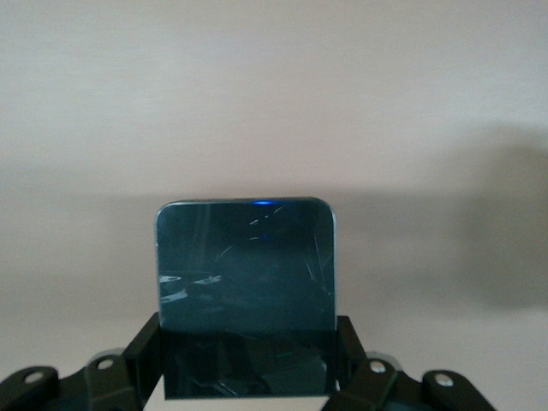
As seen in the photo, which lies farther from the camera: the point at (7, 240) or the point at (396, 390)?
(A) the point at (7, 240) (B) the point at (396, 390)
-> A
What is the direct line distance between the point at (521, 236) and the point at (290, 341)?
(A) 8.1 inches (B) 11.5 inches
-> A
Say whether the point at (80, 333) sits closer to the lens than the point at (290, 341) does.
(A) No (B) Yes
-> A
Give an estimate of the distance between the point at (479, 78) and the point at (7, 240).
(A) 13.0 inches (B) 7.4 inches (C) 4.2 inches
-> A
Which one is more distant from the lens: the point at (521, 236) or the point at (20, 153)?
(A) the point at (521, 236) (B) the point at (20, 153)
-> A
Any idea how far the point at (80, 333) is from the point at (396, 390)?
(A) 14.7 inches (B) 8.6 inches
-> B
